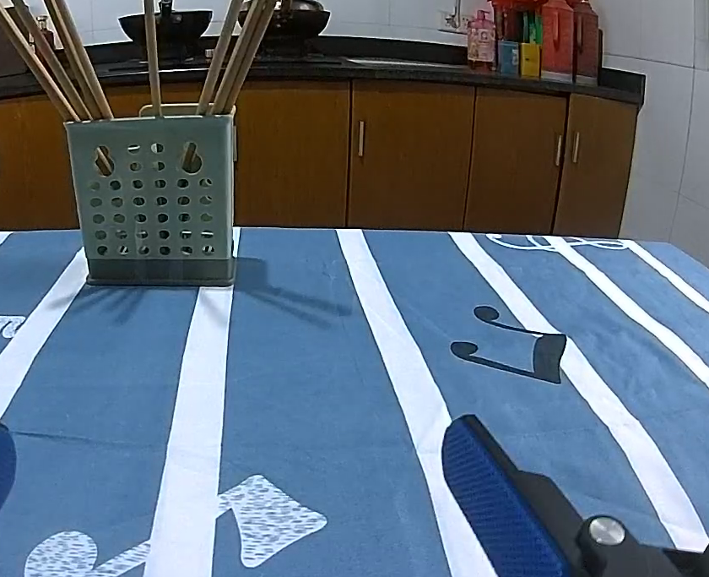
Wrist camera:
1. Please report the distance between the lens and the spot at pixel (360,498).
Approx. 0.24 meters.
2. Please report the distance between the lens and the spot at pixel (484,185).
Approx. 1.71 meters.
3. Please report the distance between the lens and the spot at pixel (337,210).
Approx. 1.63 meters.
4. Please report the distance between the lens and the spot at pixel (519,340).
Approx. 0.39 meters.
